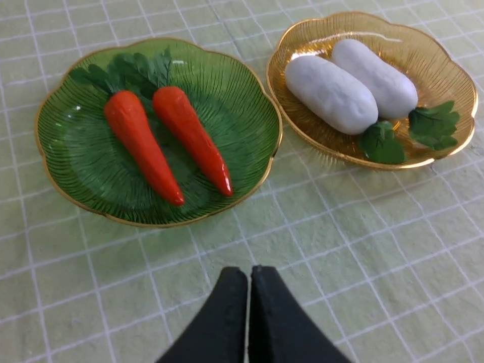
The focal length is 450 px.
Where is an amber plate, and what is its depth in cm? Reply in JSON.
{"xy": [403, 46], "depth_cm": 60.0}
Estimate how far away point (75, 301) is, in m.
0.40
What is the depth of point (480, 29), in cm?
68.6
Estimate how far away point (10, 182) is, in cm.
46.2
